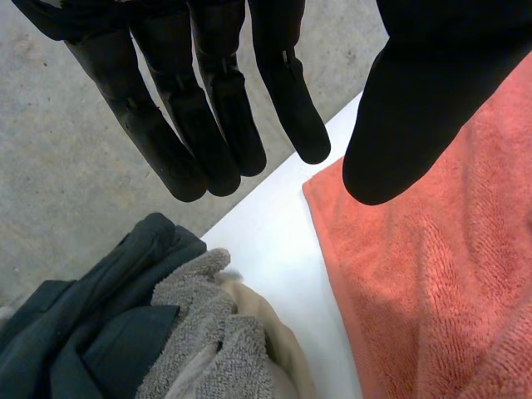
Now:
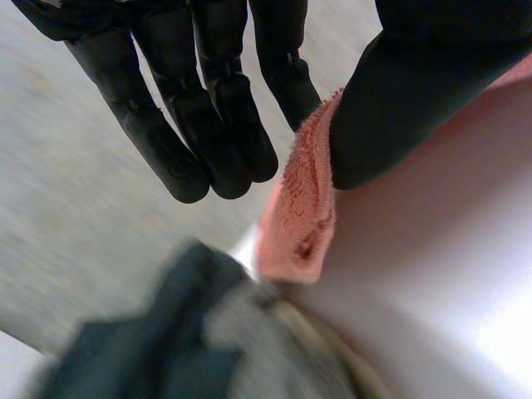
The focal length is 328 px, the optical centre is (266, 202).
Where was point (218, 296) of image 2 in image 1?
[168, 261]
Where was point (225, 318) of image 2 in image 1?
[171, 280]
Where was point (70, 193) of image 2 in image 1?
[47, 158]
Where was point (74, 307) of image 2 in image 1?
[40, 270]
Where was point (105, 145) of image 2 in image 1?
[87, 116]
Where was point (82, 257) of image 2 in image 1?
[53, 222]
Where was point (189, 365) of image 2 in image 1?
[128, 314]
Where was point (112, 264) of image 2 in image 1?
[82, 232]
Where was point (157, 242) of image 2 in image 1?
[129, 216]
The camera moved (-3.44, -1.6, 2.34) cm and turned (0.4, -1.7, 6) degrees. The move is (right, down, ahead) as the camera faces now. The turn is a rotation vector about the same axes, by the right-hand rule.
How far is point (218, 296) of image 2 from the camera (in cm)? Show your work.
In image 1: (168, 261)
Lens distortion: small
With the camera's turn undone = (168, 261) rotated by (-0.4, 1.7, -6) degrees = (185, 272)
Disparity in x = 185 - 218 = -33 px
Pixels from centre = 185 - 266 = -81 px
Depth = (focal length * move right - pixels from centre * move ahead) / disparity = (328 * (-3.44) - (-81) * 2.34) / (-33) = (-1128.32 - (-189.54)) / (-33) = -938.78 / (-33) = 28.4 cm
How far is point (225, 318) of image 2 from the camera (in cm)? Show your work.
In image 1: (171, 280)
Lens distortion: small
With the camera's turn undone = (171, 280) rotated by (-0.4, 1.7, -6) degrees = (190, 291)
Disparity in x = 190 - 225 = -35 px
Pixels from centre = 190 - 266 = -76 px
Depth = (focal length * move right - pixels from centre * move ahead) / disparity = (328 * (-3.44) - (-76) * 2.34) / (-35) = (-1128.32 - (-177.84)) / (-35) = -950.48 / (-35) = 27.2 cm
